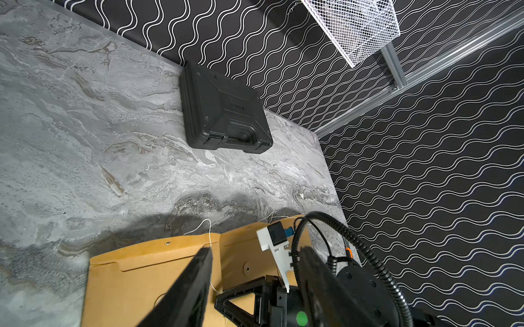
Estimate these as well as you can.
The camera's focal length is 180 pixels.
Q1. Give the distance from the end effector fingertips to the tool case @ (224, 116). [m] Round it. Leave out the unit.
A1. 0.35

